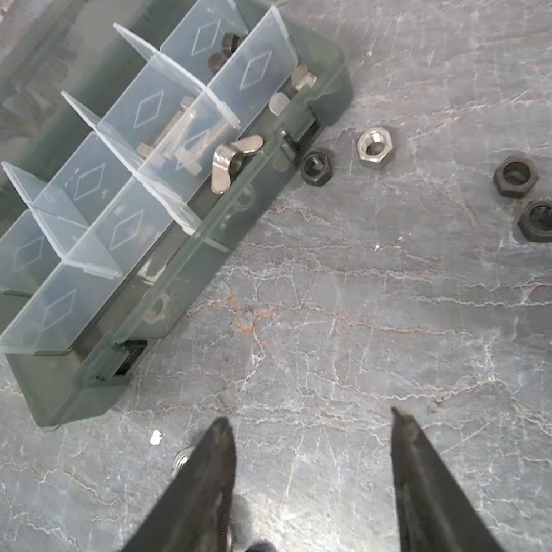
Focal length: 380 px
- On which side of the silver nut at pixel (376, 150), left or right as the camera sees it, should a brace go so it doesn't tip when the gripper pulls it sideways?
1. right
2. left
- 2
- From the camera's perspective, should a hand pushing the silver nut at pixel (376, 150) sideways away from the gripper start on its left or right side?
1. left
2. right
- 1
